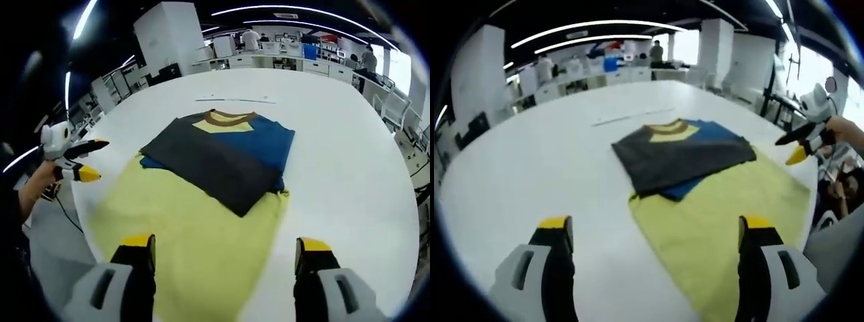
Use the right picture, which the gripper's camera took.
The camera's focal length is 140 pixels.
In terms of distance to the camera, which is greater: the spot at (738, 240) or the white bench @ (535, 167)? white bench @ (535, 167)
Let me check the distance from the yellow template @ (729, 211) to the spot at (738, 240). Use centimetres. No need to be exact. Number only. 5
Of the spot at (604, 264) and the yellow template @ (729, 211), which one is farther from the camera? yellow template @ (729, 211)
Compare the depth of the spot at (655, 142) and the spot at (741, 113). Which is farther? spot at (741, 113)
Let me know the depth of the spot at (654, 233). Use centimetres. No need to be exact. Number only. 17
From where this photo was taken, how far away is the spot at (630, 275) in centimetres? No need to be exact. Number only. 12
